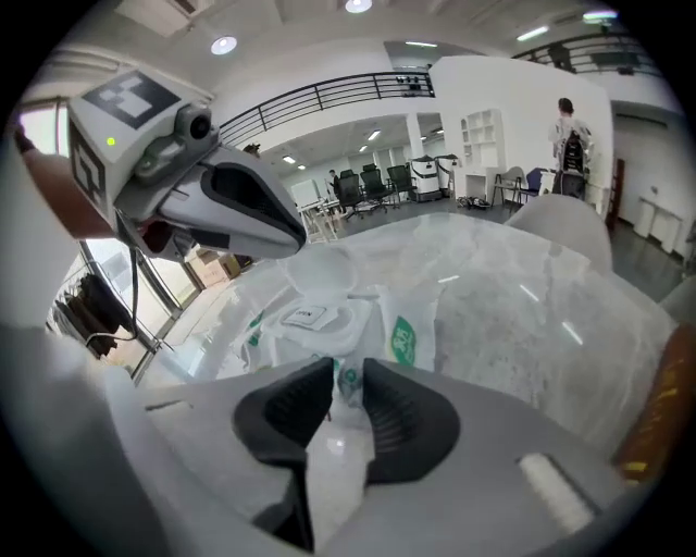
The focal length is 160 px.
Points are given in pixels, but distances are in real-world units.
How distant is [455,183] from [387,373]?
462.3 centimetres

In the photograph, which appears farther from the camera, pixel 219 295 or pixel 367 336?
pixel 219 295

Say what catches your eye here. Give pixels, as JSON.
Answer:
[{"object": "translucent lid", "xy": [314, 270]}]

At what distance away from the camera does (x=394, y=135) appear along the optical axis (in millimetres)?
3850

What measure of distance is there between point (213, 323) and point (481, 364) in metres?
0.439

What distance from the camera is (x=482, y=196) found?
271.6 centimetres

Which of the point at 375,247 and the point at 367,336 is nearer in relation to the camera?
the point at 367,336

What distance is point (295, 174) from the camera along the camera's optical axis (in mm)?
4771

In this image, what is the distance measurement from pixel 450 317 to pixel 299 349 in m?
0.152

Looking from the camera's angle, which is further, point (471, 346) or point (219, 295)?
point (219, 295)

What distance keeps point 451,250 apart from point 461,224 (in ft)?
0.493

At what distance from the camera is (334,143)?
4.076 metres

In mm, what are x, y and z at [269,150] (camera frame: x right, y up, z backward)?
(-2213, 3558, -3621)

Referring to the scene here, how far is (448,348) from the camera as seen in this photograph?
12.8 centimetres

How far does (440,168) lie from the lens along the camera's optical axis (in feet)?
10.932

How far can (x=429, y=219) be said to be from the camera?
42.6cm

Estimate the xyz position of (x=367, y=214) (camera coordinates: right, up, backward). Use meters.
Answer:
(0.482, 1.634, -4.058)

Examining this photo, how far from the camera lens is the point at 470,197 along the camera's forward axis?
2.890m
